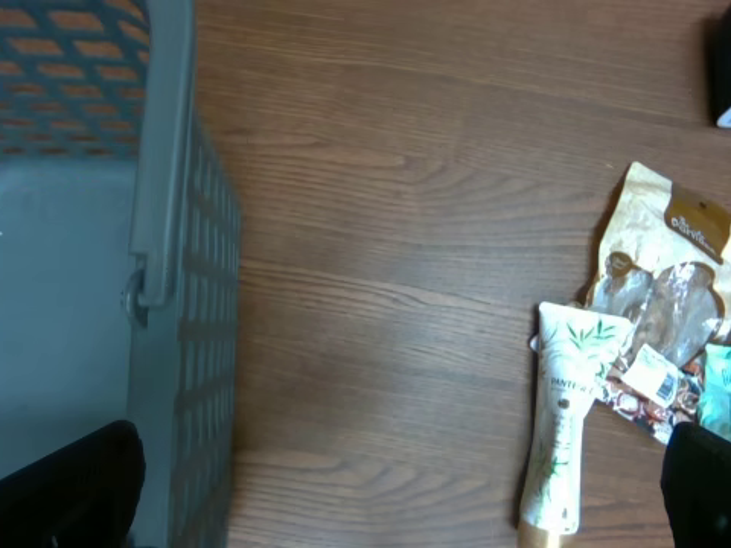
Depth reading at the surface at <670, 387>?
16.9 inches
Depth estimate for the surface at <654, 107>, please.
19.0 inches
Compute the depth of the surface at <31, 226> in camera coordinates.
17.1 inches
